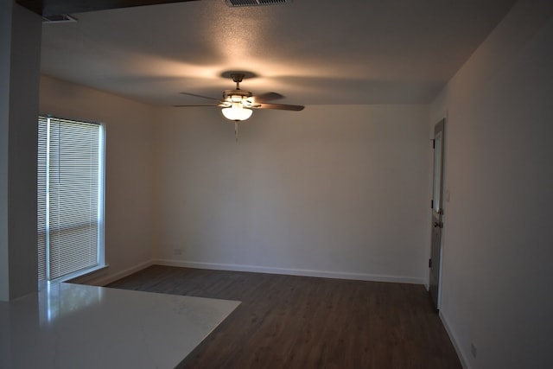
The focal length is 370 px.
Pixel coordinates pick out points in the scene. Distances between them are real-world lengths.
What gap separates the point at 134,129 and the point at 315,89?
2.79 metres

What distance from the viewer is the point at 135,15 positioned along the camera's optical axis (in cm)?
224

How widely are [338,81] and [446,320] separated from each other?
2632mm

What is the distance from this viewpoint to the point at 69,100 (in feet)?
13.7

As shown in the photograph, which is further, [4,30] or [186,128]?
[186,128]

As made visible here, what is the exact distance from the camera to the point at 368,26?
233 centimetres

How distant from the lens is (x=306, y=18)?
223 centimetres

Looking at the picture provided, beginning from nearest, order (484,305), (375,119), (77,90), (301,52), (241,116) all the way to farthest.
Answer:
1. (484,305)
2. (301,52)
3. (241,116)
4. (77,90)
5. (375,119)

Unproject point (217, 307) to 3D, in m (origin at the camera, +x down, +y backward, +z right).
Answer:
(0.56, -1.67, -0.27)

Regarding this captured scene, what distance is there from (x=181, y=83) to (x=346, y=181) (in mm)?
2645

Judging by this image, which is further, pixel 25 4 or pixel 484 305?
pixel 484 305

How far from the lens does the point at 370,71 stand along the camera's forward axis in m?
3.40

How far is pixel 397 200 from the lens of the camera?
5180mm

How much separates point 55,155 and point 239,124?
8.29 ft

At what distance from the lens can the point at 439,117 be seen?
4258 millimetres

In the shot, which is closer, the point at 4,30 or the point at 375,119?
the point at 4,30

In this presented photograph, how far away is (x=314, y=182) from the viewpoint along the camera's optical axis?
541cm

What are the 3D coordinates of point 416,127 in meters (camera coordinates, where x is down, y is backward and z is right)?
(-0.79, -5.11, 1.94)

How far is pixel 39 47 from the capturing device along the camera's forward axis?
1.83 meters

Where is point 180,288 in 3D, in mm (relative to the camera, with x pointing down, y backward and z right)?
(1373, -4875, -1276)

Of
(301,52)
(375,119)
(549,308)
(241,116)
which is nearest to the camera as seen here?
(549,308)

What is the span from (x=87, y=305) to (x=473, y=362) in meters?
2.56

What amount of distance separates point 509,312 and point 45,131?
4.39m
